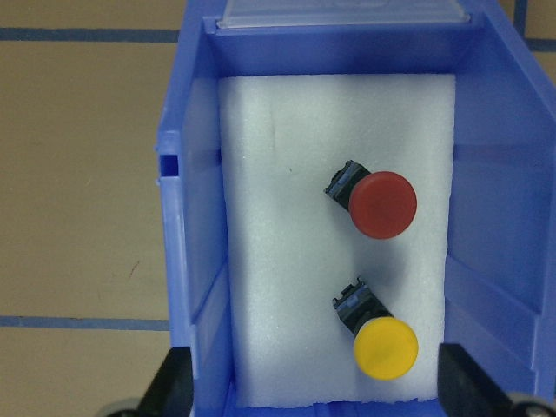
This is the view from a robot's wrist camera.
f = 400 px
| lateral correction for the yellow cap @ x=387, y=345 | 5.0 cm right |
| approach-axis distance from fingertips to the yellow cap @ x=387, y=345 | 7.3 cm |
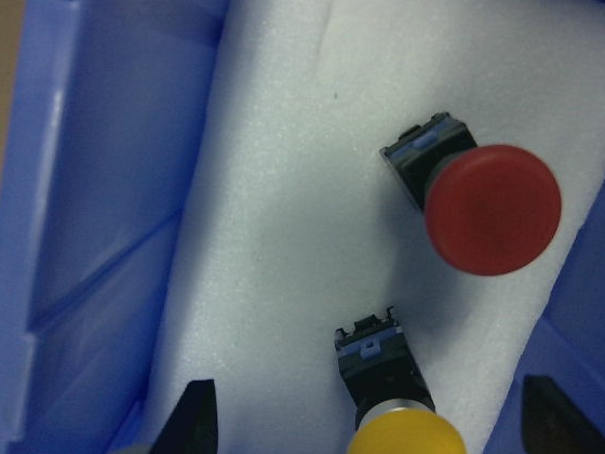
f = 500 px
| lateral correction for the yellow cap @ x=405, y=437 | 1.2 cm right |
